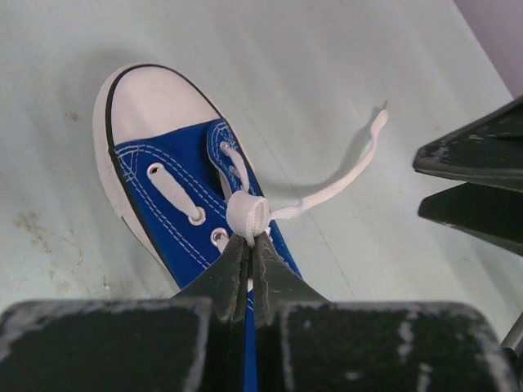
Input: the depth at the small knot, in cm? No need to be exact. Format: JSON
Output: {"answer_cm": 12}
